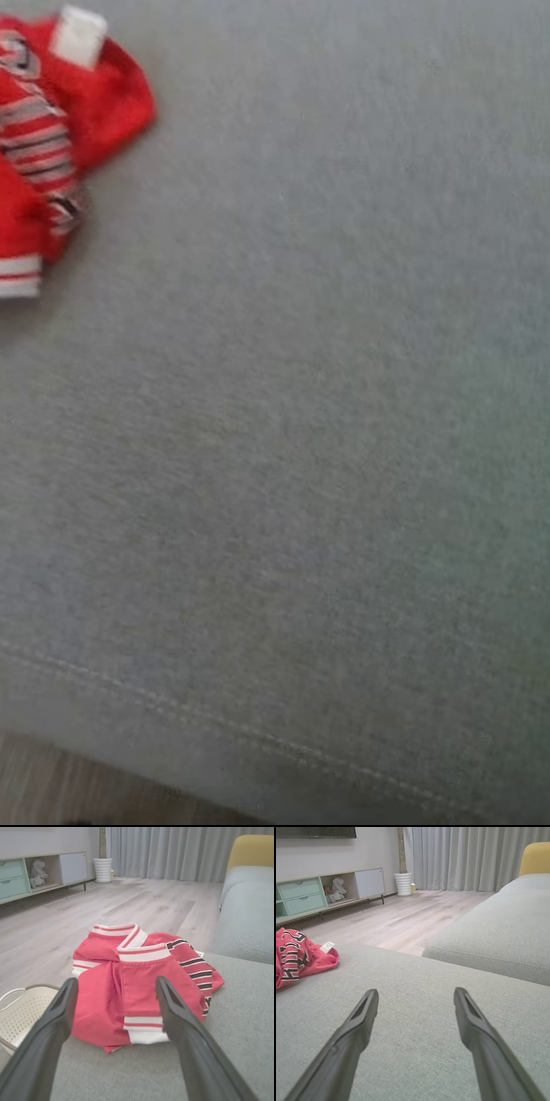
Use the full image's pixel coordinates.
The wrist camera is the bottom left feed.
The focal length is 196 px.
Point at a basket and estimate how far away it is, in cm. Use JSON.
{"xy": [19, 1013], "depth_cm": 68.1}
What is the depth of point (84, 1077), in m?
0.21
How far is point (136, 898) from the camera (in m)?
2.36
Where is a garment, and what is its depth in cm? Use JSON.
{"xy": [139, 989], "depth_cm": 22.0}
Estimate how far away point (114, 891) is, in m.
2.78
